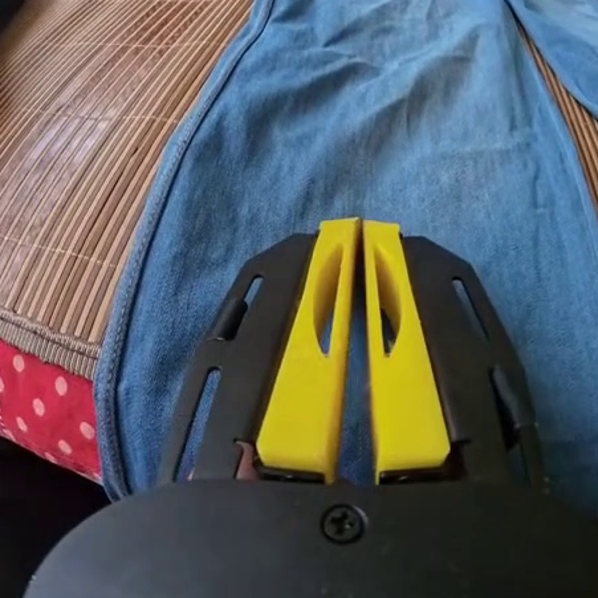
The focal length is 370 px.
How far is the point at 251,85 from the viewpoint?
20.9 centimetres

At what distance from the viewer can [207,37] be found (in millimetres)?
240

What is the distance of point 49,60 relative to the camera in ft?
0.78

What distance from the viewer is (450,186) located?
0.18 m

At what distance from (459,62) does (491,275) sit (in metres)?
0.17

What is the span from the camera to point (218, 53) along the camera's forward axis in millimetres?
231

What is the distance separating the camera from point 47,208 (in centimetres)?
18.2

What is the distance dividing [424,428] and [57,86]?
0.31m

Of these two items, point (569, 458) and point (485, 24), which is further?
point (485, 24)

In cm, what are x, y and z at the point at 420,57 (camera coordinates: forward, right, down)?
(22.1, 8.3, -17.1)

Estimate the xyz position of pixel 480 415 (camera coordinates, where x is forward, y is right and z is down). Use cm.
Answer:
(6.8, 3.5, 2.4)

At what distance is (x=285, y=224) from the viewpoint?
172 millimetres

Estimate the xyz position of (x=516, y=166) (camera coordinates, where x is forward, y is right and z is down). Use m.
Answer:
(0.181, 0.123, -0.073)

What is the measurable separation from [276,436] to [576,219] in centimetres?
19.0

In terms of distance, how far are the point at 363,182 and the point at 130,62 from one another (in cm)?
20.3

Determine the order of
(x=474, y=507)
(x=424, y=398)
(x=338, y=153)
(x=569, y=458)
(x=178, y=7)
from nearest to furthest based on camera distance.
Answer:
1. (x=474, y=507)
2. (x=424, y=398)
3. (x=569, y=458)
4. (x=338, y=153)
5. (x=178, y=7)

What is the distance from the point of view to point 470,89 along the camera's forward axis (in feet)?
0.68

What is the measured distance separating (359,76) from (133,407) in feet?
0.74

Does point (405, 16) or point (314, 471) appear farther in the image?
point (405, 16)

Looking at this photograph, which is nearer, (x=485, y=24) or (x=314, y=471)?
(x=314, y=471)

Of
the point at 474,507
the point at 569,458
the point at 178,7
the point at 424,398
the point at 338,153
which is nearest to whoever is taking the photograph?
the point at 474,507

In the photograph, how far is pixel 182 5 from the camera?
0.872 feet

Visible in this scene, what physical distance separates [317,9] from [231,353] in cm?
29.5
